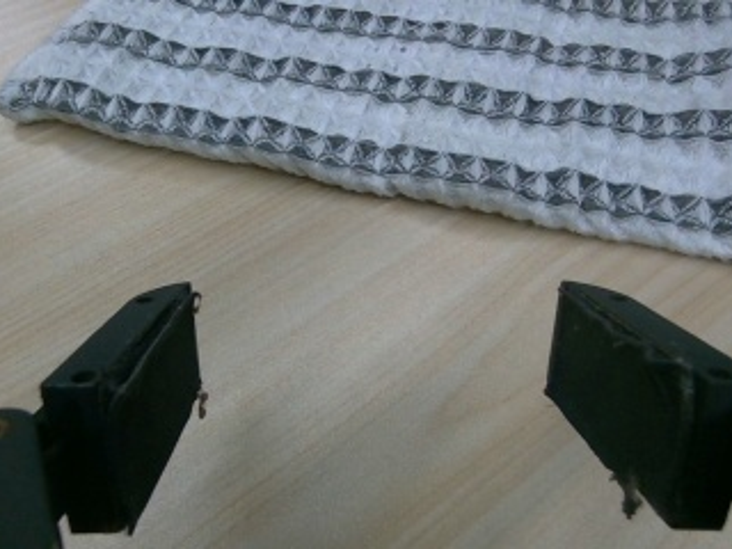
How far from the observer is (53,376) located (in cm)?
6.2

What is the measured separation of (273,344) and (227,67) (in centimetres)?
10.9

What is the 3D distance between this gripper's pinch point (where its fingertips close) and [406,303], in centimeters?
2.6

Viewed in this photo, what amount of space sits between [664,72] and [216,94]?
167 millimetres

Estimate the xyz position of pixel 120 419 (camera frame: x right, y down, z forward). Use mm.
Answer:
(-33, 19, 64)

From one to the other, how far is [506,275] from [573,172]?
0.04 metres

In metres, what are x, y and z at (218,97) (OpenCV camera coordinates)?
(-0.053, -0.063, 0.173)

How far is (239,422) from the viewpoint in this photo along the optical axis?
0.393 ft

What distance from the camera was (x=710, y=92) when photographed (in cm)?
18.5

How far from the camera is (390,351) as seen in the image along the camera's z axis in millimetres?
132

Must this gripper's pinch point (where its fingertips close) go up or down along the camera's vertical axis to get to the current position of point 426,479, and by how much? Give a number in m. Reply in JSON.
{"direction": "down", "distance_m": 0.040}

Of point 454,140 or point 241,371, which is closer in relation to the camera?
point 241,371

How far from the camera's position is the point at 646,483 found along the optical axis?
2.91 inches

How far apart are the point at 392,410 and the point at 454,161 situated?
82mm

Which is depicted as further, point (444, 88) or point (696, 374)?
point (444, 88)

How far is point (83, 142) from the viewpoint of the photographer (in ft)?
0.53

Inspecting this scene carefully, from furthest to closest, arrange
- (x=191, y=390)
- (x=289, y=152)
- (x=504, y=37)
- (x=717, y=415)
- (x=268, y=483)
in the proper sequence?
1. (x=504, y=37)
2. (x=289, y=152)
3. (x=268, y=483)
4. (x=191, y=390)
5. (x=717, y=415)

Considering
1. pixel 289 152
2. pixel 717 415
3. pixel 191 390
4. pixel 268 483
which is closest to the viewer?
pixel 717 415

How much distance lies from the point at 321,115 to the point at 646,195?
0.354 feet

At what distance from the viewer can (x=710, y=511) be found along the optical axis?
69 millimetres

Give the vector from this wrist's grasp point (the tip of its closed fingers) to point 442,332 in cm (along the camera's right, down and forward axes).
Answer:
(1.8, 0.8, 2.1)

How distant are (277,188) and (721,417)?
0.12m

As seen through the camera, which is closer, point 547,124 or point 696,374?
point 696,374

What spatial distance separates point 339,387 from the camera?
0.13 meters

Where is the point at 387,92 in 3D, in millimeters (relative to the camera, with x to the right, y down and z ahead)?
(7, -64, 176)

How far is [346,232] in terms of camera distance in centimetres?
15.0

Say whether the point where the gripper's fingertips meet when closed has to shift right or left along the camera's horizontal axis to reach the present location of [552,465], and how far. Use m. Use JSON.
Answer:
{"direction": "right", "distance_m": 0.041}
